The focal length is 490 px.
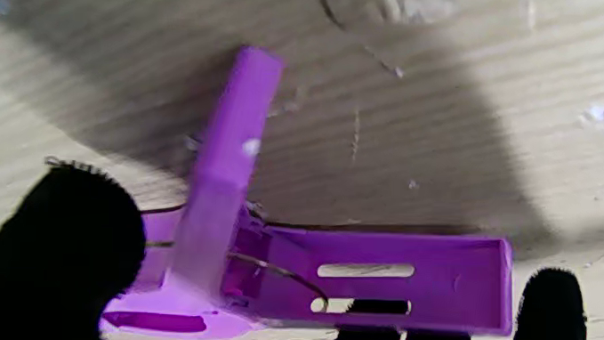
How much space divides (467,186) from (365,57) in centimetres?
5.1

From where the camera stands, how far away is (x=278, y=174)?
12.8 cm

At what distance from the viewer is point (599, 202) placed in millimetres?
118

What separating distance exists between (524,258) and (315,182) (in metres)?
0.080

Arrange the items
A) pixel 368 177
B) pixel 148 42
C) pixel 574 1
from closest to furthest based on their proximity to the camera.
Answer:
pixel 574 1, pixel 148 42, pixel 368 177

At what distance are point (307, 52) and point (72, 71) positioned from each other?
0.048m

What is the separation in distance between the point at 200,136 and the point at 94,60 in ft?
0.089

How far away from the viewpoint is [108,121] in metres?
0.117

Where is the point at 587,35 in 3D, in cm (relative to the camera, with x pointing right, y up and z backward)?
(4.6, 2.2, -7.6)

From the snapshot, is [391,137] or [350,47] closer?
[350,47]

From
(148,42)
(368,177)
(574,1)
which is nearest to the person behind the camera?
(574,1)

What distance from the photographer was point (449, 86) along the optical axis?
0.091 metres

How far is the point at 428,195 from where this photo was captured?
0.412 ft

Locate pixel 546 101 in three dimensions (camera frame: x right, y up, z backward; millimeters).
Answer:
(47, 13, -90)

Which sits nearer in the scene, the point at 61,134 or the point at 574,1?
the point at 574,1

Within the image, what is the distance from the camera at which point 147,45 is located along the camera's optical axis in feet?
0.307

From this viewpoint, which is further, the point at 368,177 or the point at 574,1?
the point at 368,177

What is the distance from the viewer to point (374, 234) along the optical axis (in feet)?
0.435

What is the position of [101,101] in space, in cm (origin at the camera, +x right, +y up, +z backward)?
(-4.2, 1.4, -11.1)

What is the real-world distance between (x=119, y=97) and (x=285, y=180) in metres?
0.044

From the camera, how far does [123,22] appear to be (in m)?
0.090

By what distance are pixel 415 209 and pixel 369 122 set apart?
0.036 m

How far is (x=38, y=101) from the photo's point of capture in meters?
0.114
